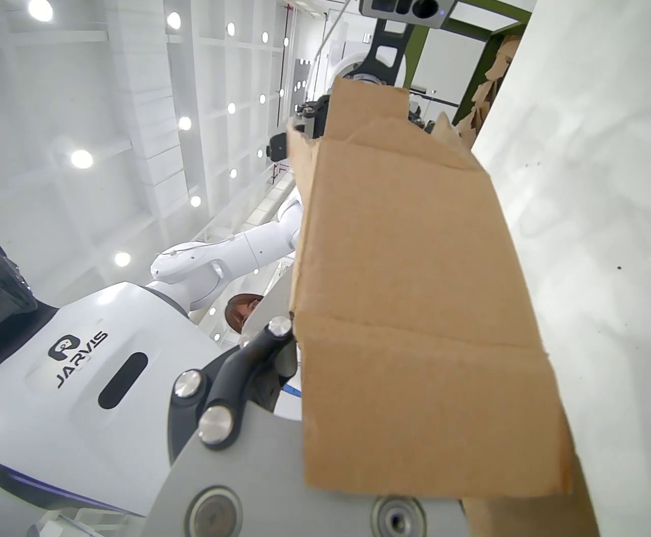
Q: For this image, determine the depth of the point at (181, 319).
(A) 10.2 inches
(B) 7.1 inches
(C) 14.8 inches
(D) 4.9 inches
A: (C) 14.8 inches
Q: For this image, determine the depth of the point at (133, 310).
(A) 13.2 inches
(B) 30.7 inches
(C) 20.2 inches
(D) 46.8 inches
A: (A) 13.2 inches
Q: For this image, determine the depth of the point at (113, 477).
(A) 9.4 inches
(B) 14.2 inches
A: (A) 9.4 inches
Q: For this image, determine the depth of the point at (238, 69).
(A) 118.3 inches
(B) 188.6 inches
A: (B) 188.6 inches
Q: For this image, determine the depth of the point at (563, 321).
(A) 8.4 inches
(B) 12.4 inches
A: (A) 8.4 inches
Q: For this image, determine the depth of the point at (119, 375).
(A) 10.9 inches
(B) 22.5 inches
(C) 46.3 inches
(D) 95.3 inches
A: (A) 10.9 inches
